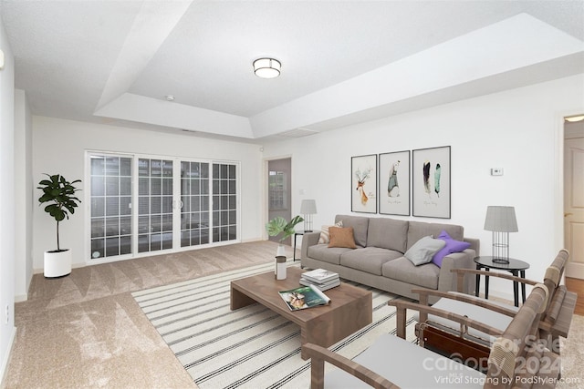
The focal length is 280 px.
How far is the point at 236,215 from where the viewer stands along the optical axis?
22.0ft

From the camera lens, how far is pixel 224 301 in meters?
3.20

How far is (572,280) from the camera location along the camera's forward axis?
3846 millimetres

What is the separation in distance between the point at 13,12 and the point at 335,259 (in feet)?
12.7

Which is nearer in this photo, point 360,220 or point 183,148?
point 360,220

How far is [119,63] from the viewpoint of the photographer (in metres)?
2.66

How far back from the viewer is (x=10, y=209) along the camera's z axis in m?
2.32

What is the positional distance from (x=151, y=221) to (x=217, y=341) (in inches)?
150

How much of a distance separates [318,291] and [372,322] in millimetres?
672

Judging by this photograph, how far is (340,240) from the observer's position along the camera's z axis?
13.8 feet

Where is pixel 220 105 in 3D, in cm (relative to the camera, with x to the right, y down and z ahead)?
(-127, -159, 491)

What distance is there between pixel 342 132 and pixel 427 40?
2360 mm

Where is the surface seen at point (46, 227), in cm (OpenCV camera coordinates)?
(-390, 52, 440)

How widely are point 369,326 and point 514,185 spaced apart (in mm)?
2365

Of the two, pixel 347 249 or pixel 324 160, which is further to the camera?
pixel 324 160

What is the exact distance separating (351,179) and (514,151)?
2.32m

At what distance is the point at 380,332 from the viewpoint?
2525mm

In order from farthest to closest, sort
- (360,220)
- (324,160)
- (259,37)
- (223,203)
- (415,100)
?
(223,203)
(324,160)
(360,220)
(415,100)
(259,37)

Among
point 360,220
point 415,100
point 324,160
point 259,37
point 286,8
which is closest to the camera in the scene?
point 286,8

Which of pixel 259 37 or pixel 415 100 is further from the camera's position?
pixel 415 100

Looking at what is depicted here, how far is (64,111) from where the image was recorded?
409cm

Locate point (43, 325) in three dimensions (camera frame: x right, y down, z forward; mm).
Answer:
(-2367, 1251, 2631)

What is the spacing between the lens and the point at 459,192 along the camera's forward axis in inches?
144
